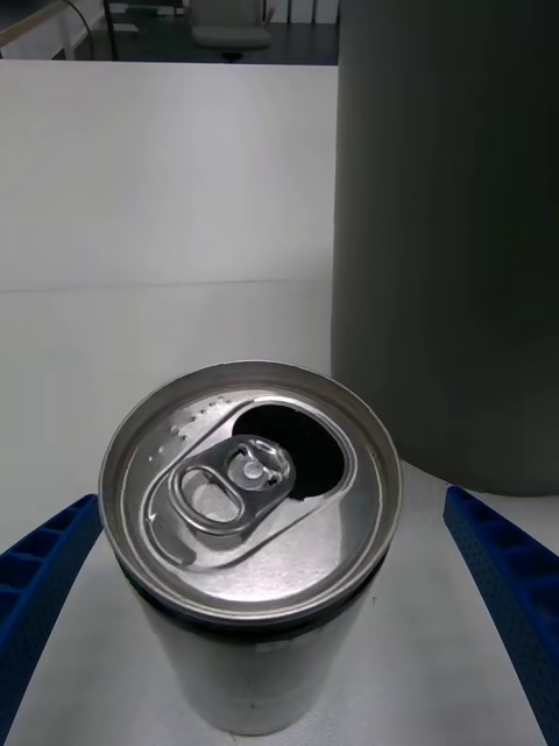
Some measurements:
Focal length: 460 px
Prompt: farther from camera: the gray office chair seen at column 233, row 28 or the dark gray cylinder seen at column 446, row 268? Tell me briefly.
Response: The gray office chair lies farther out.

